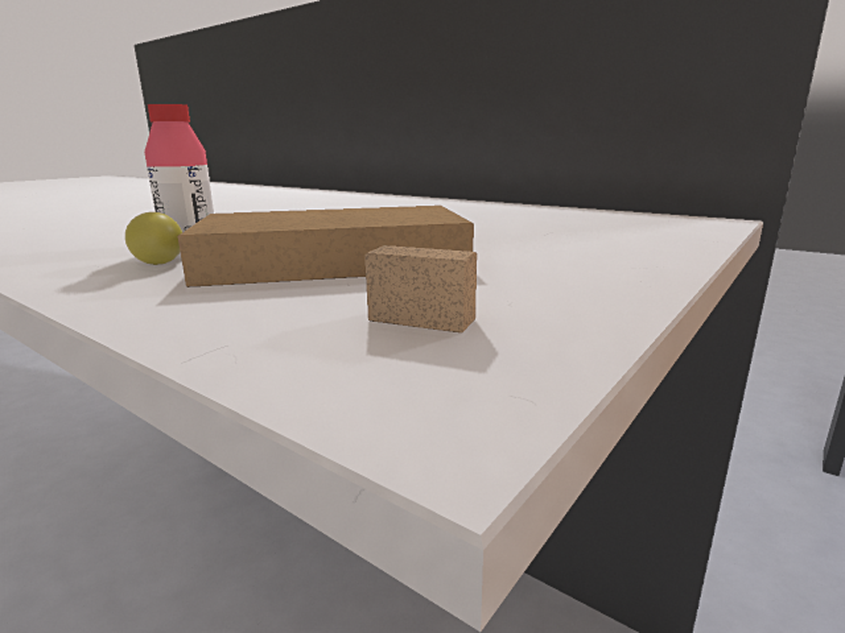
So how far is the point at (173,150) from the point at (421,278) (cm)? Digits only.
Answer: 28.5
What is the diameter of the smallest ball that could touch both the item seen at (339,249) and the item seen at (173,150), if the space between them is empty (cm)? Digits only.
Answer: 2.8
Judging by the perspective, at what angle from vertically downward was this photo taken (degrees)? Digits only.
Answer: 71
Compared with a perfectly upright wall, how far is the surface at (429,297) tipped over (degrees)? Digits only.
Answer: 0
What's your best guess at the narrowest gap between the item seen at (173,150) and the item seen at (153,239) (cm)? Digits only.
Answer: 2.5
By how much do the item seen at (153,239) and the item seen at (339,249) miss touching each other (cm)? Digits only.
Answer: 1.7
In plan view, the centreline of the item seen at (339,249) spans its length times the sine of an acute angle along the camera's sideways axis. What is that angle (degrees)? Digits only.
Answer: 80
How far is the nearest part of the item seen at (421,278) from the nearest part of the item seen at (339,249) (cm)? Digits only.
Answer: 7.3
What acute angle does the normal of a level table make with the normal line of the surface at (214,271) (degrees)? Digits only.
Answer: 90
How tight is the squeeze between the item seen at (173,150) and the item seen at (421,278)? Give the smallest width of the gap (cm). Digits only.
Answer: 24.1
